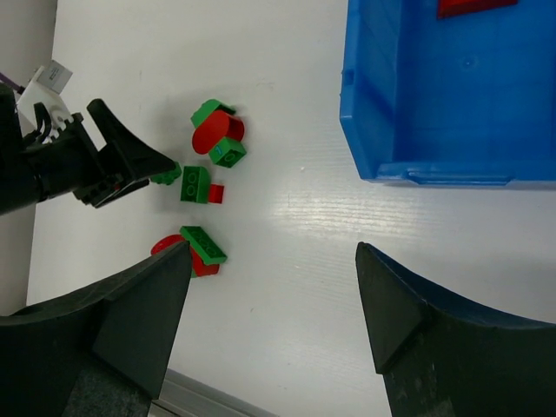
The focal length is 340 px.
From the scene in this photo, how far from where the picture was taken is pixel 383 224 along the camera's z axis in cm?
33.4

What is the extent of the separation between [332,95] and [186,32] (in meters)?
0.27

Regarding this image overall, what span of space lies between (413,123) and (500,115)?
0.236 feet

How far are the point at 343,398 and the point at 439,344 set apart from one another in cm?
32.3

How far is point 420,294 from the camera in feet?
0.29

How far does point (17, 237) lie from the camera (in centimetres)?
71.5

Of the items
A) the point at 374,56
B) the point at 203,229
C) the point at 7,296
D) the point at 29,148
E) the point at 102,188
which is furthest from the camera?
the point at 7,296

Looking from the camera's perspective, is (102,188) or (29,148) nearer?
(29,148)

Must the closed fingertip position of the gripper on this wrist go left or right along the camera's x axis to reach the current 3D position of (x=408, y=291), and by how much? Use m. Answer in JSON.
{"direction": "right", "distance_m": 0.038}

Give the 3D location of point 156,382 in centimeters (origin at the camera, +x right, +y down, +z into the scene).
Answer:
(-4.2, 5.8, 11.0)

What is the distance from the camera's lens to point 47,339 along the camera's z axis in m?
0.06

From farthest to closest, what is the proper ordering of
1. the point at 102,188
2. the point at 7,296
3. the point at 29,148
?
the point at 7,296 > the point at 102,188 > the point at 29,148

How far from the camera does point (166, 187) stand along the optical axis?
492 mm

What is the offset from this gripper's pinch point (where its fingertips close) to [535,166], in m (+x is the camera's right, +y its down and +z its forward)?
(0.177, -0.046, 0.081)

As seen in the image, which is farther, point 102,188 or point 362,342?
point 102,188

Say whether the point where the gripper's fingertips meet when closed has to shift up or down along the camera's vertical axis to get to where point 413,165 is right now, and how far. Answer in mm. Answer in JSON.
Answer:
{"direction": "up", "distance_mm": 51}

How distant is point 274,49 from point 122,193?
0.27 m

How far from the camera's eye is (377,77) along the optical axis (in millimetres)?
284

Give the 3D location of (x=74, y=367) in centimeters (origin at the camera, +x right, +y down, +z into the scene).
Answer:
(-4.3, 3.3, 6.8)

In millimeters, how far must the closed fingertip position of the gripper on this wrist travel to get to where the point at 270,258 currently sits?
251

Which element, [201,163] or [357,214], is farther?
[201,163]

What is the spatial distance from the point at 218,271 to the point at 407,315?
373mm

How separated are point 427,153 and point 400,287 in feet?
0.84

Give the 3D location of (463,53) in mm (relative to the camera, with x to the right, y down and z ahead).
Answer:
(162, -139, 307)

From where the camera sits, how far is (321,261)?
36.4 cm

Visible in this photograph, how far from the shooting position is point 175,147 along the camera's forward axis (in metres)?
0.49

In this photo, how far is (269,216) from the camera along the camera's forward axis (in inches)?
15.77
